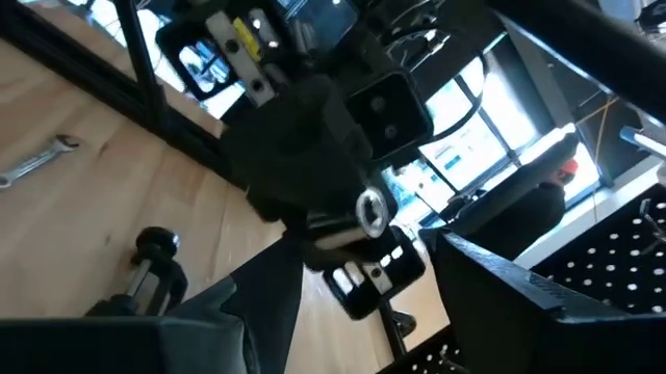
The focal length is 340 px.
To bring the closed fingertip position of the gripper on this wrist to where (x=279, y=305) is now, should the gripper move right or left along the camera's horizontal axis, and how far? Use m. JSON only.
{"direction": "left", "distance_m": 0.024}

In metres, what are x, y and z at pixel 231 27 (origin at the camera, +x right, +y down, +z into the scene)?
(-0.047, -0.070, 0.146)

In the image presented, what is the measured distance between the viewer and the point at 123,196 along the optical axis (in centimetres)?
37.9

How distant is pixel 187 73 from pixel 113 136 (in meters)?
0.358

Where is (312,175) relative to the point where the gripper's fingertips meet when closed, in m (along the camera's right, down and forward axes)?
(-0.020, -0.023, 0.006)

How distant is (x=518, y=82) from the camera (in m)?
3.431

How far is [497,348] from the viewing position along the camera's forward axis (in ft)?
0.231

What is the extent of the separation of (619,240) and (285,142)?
37.2 centimetres

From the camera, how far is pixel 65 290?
27.2cm

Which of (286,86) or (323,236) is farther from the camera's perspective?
(286,86)

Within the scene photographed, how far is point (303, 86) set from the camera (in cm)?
14.7

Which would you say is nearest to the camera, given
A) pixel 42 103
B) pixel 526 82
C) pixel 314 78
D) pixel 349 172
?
pixel 349 172

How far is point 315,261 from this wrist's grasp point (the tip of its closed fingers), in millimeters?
65

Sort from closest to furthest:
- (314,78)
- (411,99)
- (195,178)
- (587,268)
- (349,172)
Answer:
(349,172)
(314,78)
(411,99)
(587,268)
(195,178)

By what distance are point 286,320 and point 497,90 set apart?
3.931 m

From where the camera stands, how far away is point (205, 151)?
53.5 centimetres

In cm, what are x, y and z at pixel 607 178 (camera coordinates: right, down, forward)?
(281.9, -10.0, 351.4)

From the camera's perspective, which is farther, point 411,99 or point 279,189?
point 411,99

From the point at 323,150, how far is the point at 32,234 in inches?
12.02

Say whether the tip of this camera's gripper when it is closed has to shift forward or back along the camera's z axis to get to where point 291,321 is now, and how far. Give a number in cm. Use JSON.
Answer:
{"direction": "back", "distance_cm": 1.9}

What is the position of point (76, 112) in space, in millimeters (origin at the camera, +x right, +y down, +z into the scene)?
(-325, -93, 411)

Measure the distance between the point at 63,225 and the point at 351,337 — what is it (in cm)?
40.6

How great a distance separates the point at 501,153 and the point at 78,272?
13.327ft

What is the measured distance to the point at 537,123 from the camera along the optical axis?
3.580 m

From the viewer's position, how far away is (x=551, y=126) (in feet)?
11.719

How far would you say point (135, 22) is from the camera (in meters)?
0.414
